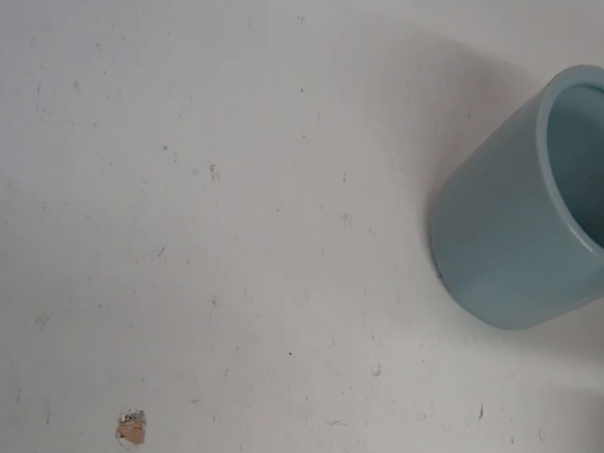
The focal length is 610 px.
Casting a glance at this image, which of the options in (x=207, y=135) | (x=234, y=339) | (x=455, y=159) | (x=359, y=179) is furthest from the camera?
(x=455, y=159)

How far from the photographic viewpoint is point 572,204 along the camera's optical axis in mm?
275

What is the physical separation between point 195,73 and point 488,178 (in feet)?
0.40

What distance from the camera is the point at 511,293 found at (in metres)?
0.24

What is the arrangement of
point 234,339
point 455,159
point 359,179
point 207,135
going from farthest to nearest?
1. point 455,159
2. point 359,179
3. point 207,135
4. point 234,339

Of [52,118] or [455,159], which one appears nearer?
[52,118]

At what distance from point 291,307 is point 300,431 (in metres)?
0.05

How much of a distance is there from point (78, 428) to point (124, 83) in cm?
12.4

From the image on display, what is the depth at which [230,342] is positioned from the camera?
0.23 metres

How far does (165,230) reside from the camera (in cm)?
23.5

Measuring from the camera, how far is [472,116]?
0.32m

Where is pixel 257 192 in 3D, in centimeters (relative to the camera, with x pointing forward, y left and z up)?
(25.6, 1.6, 1.0)

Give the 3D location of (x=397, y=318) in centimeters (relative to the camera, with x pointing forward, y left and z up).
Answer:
(25.8, -4.2, -3.8)

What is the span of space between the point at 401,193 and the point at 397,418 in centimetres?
9.7

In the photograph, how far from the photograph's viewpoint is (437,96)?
0.32 metres

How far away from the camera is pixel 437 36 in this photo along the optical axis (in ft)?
1.09

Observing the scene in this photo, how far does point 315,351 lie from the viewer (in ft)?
0.78

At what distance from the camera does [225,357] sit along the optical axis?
0.731 ft

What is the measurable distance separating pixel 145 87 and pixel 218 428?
126mm

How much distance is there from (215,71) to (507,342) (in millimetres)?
167

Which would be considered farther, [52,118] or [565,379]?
[565,379]

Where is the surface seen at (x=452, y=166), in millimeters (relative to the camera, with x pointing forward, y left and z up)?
(303, -73, 24)

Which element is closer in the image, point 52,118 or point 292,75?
point 52,118
